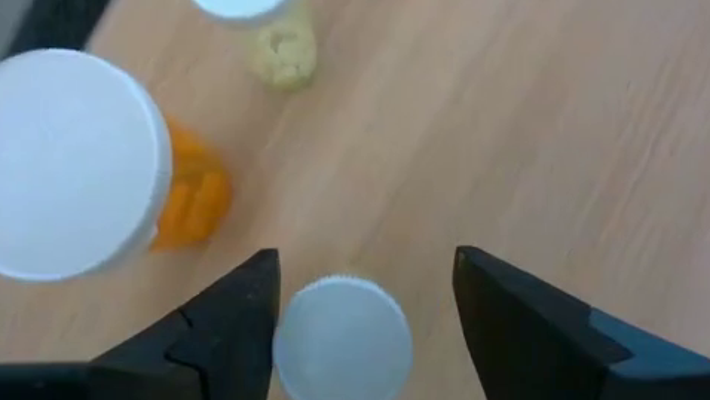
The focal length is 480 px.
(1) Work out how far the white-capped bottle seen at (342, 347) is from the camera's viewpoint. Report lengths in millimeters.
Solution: About 98 millimeters.
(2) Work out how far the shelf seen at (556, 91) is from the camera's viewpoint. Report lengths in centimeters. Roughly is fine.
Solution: About 22 centimeters from the camera.
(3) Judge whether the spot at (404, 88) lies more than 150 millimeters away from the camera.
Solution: Yes.
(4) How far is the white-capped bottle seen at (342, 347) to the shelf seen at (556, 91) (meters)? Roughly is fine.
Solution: Close to 0.17 meters.
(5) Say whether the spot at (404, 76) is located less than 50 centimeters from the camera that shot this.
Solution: Yes.
